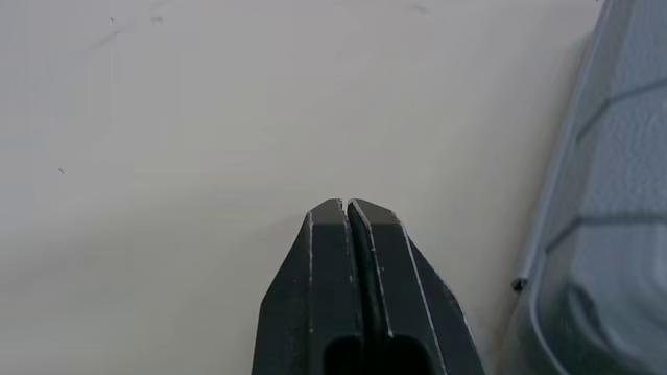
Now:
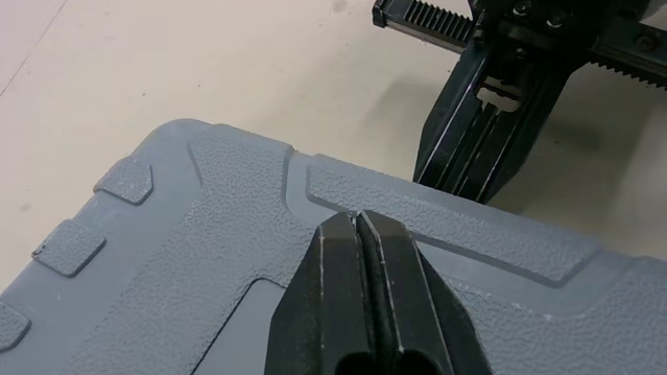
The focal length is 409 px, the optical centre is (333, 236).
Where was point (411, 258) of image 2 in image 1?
on the gripper
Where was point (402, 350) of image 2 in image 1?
on the gripper
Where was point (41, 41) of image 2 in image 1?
out of view
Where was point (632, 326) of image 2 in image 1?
out of view
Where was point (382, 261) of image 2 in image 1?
on the gripper
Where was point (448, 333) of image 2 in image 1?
on the gripper
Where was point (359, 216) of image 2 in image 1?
on the gripper
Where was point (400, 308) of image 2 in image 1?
on the gripper
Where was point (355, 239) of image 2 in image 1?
on the gripper
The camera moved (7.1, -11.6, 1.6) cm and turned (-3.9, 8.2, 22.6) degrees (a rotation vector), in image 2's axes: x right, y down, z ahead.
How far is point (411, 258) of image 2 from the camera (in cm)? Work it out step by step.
Match in image 1: it moves with the camera, so can't triangulate
Estimated depth ≈ 7.1 cm
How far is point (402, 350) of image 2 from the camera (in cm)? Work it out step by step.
Match in image 1: it moves with the camera, so can't triangulate
Estimated depth ≈ 5.7 cm
